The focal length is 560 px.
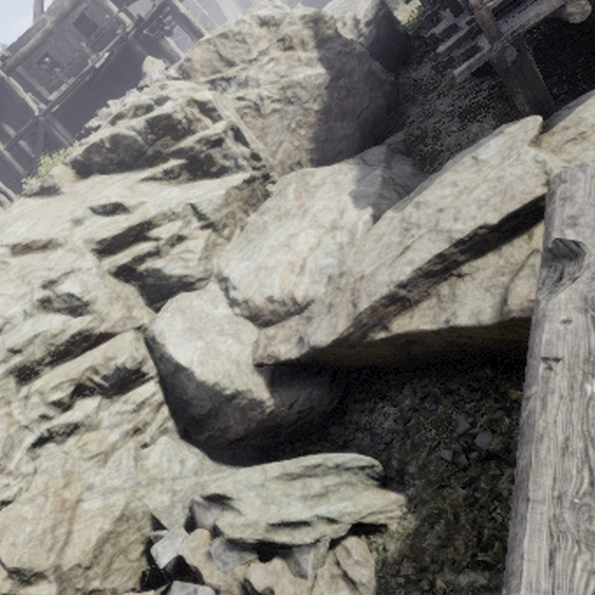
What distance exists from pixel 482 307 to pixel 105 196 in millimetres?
8034

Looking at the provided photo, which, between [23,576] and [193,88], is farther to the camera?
[193,88]

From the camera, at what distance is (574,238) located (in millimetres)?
4713

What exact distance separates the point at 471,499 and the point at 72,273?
7516mm

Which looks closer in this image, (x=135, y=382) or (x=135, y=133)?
(x=135, y=382)

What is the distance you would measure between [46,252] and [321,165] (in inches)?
329

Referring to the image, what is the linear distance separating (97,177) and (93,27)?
19881 millimetres

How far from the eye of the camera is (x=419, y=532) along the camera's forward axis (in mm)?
7346

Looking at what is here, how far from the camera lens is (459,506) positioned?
7.29 m

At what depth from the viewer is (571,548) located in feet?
9.82

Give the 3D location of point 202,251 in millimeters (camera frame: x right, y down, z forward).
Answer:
(-2041, -988, 11499)

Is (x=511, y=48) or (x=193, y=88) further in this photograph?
(x=193, y=88)

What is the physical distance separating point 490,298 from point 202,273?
595 centimetres

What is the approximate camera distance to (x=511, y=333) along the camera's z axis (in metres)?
7.01

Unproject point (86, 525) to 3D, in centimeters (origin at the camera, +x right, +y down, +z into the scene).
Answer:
(-330, 353, 850)

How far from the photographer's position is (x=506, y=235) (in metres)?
7.49

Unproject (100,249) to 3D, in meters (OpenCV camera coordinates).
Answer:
(-4.01, -0.98, 10.81)

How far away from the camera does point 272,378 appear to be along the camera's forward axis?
9442 mm

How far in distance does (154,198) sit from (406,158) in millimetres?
6652

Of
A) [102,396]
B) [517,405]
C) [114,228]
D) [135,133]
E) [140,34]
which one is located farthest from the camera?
[140,34]

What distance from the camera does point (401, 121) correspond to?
1727cm

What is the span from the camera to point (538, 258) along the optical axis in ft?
22.1

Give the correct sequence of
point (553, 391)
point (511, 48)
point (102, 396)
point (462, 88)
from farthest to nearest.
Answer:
1. point (462, 88)
2. point (102, 396)
3. point (511, 48)
4. point (553, 391)
